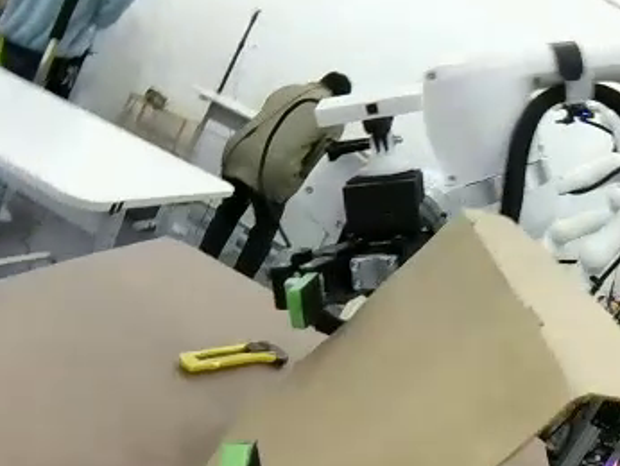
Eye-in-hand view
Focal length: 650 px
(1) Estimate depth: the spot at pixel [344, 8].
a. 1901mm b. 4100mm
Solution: b. 4100mm
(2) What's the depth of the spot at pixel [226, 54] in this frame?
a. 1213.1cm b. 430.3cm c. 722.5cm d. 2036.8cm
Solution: b. 430.3cm
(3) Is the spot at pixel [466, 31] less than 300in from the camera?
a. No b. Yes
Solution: b. Yes
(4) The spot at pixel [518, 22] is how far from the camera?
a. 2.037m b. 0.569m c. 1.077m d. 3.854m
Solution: d. 3.854m
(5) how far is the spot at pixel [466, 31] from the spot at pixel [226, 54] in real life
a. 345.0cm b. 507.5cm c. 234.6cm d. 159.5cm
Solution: d. 159.5cm
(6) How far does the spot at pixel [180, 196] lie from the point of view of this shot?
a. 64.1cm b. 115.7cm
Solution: b. 115.7cm
